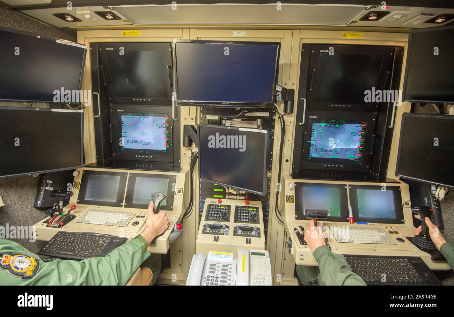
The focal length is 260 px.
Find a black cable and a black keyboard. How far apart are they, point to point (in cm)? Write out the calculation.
Black cable: pixel (279, 164), depth: about 160.9 cm
Black keyboard: pixel (392, 270), depth: about 115.0 cm
Difference across the image: about 60.6 cm
Depth difference = 160.9 - 115.0 = 45.9 cm
Straight-line distance = sqrt(difference across the image^2 + depth difference^2) = sqrt(60.6^2 + 45.9^2) = 76.0 cm
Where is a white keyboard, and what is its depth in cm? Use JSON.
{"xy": [361, 235], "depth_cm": 133.1}
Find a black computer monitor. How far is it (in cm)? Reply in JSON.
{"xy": [225, 72], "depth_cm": 129.8}
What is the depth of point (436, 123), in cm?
118.0
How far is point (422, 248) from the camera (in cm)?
125.0
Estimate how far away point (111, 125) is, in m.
1.70
